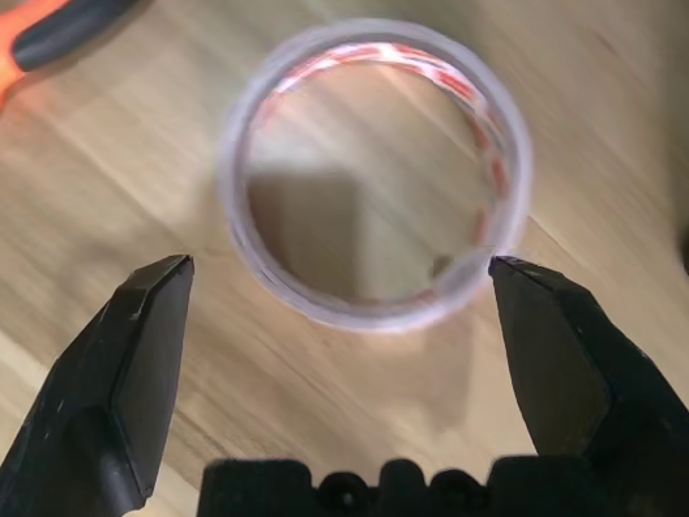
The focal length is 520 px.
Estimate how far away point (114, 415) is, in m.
0.075
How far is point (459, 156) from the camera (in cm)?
15.8
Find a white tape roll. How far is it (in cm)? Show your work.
Location: (414, 48)
Edges: (274, 294), (471, 54)
Size in the image = √((471 − 274)² + (294 − 54)²) = 310 px
Actual size ≈ 9.2 cm
Distance = focal length × actual size ÷ size in the image = 520 × 9.2 ÷ 310 = 15.4 cm
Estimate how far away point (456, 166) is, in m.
0.158
